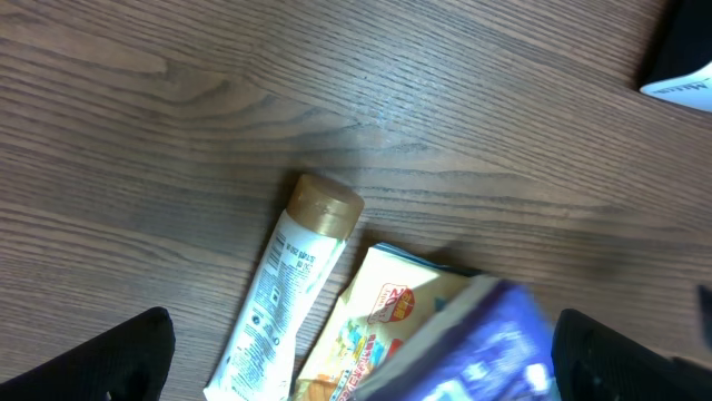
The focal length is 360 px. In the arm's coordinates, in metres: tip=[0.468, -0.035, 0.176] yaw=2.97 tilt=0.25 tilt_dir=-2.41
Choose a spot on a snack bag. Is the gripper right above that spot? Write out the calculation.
Snack bag: pixel (402, 289)
Where the gripper would land: (322, 199)
Error right in the picture ≈ 0.062 m
Error up in the picture ≈ -0.081 m
Picture right, in the arm's axes = (cos(yaw), sin(yaw)) = (cos(2.97), sin(2.97)) = (-0.985, 0.171)
Picture up, in the arm's axes = (-sin(yaw), cos(yaw)) = (-0.171, -0.985)
Move = error right * picture right + error up * picture up = 0.062 * (-0.985, 0.171) + (-0.081) * (-0.171, -0.985) = (-0.047, 0.090) m
New position = tip + move = (0.468, -0.035) + (-0.047, 0.090) = (0.421, 0.055) m
Distance to move = sqrt((-0.047)^2 + 0.090^2) = 0.102 m
Lined up (within 0.02 m)? 0.102 >= 0.02, so no
